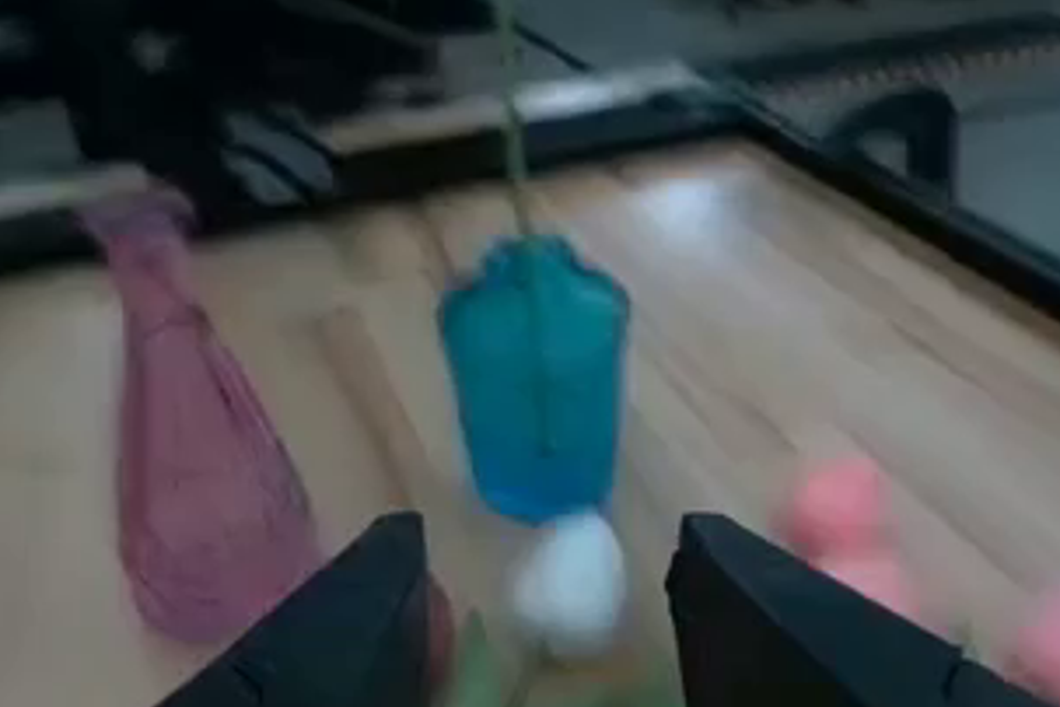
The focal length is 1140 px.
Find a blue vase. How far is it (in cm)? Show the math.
Pixel: (533, 323)
Opposite edges: (533, 239), (533, 519)
Span in pixels = 519 - 239 = 280 px
Physical span: about 10.3 cm
Distance from the camera = focal length * physical span / span in pixels = 1140 * 10.3 / 280 = 41.9 cm
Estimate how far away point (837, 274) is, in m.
0.574
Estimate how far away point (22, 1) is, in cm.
105.3
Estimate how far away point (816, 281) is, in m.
0.569
